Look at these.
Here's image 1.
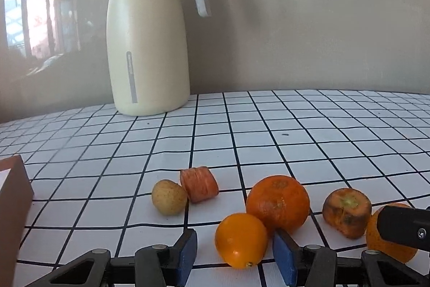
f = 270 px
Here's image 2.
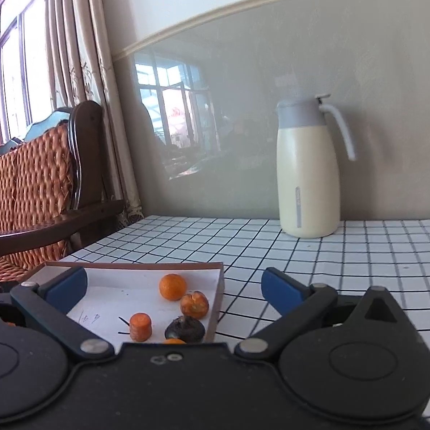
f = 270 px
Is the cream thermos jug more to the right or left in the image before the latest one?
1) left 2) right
1)
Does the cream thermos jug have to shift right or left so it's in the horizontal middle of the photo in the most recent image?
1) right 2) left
2)
